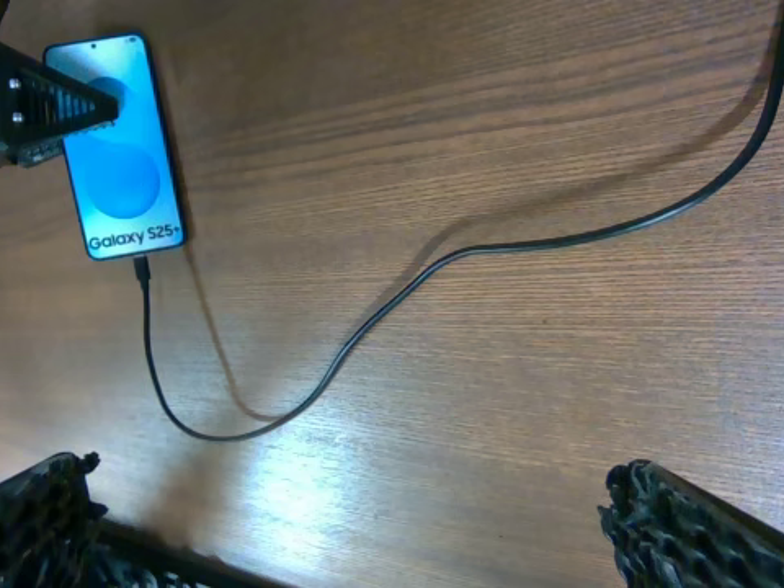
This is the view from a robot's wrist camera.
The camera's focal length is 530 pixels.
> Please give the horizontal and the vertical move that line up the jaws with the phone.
17.1 centimeters to the left / 0.1 centimeters up.
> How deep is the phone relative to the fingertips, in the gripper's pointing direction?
32.8 centimeters.
